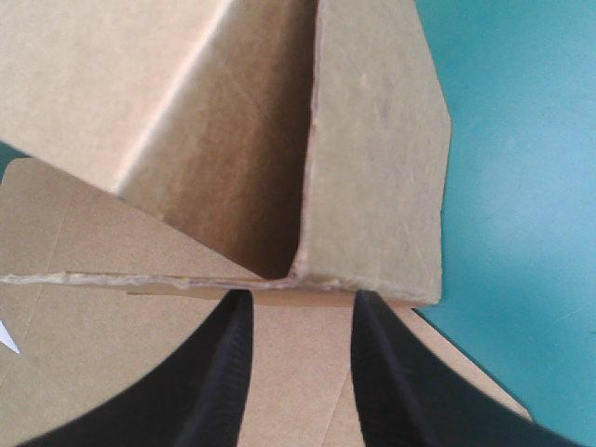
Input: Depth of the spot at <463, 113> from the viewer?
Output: 25.6 centimeters
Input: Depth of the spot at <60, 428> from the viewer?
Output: 6.2 centimeters
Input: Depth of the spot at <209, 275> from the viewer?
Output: 31.7 centimeters
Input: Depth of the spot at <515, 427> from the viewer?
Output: 6.5 centimeters
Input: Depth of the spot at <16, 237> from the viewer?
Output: 40.3 centimeters
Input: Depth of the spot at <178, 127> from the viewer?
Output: 7.4 centimeters
